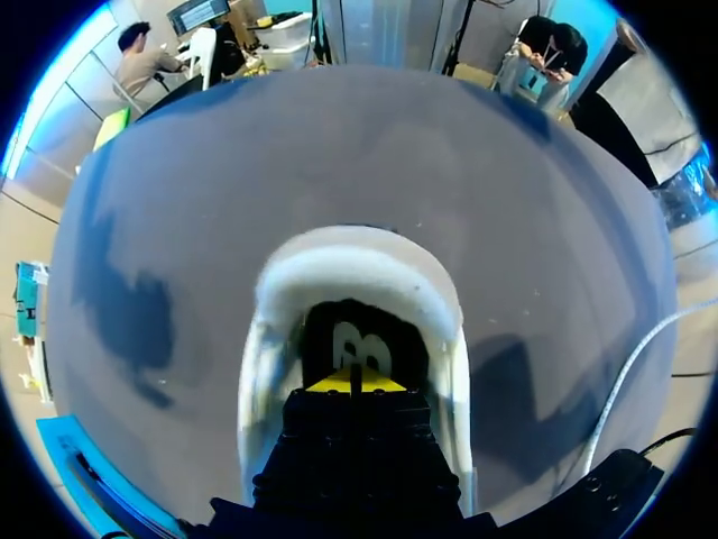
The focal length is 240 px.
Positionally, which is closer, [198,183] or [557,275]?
[557,275]

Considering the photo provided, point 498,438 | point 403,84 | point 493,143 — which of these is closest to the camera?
point 498,438

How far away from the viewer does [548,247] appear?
0.537 feet

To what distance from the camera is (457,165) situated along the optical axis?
0.596ft

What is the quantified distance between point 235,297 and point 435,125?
0.24 m

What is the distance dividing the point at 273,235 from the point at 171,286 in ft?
0.37

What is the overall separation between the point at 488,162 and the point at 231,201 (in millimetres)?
239

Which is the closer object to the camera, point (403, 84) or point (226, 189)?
point (226, 189)

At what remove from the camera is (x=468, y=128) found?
0.629 ft

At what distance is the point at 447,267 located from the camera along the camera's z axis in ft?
0.53

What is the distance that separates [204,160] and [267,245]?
142 mm

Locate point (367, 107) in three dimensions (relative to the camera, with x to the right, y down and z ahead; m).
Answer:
(0.011, -0.172, 0.200)

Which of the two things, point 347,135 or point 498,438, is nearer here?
point 498,438

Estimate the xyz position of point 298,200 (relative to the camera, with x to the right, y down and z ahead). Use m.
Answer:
(-0.046, -0.059, 0.178)

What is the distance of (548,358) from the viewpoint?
14.4cm

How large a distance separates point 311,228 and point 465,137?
0.17 metres

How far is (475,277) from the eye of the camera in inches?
6.34

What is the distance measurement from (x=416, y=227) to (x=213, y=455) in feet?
0.86

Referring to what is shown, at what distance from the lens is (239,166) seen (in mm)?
189

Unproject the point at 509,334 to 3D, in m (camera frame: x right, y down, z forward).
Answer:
(0.117, 0.045, 0.151)

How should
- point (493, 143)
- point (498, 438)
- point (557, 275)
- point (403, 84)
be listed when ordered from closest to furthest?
point (498, 438)
point (557, 275)
point (493, 143)
point (403, 84)

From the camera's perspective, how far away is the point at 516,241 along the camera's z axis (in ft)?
0.54

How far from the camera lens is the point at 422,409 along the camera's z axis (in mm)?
72
